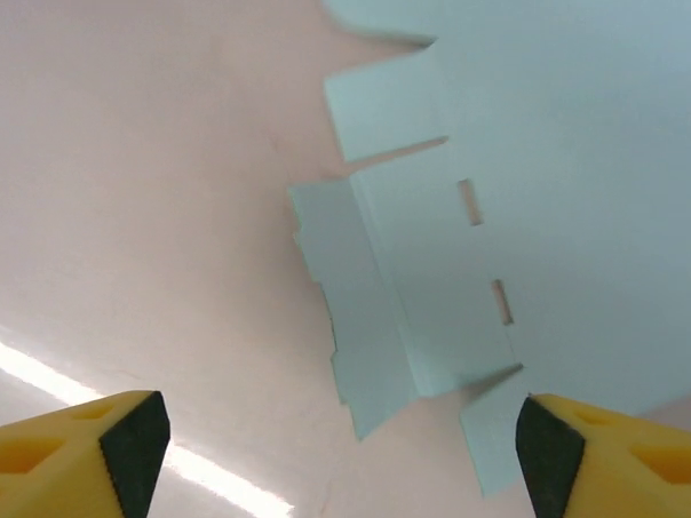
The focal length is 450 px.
Question: How far does the spot at <14, 213> sit from the spot at <179, 124>? Use inches. Just the number.
Answer: 2.8

Question: how far away is the spot at <260, 90> from the camera in this shot
Use inches. Just the number.
Answer: 7.1

Question: From where this photo was taken, how far away is the spot at <14, 213>? Use inches. Just the number.
Answer: 6.6

